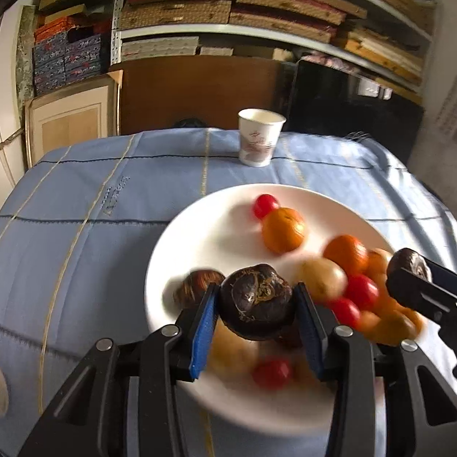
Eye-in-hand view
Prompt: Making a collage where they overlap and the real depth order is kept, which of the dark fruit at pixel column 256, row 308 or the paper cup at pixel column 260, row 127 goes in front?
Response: the dark fruit

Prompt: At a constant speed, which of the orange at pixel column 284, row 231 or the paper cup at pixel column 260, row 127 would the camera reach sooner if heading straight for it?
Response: the orange

